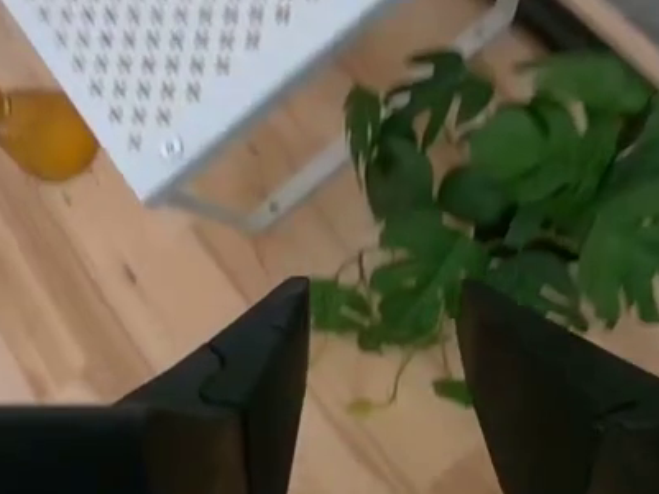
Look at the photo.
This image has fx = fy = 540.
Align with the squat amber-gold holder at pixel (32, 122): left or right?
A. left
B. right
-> A.
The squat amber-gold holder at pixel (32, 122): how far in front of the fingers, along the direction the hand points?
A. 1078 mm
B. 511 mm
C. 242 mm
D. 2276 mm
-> C.
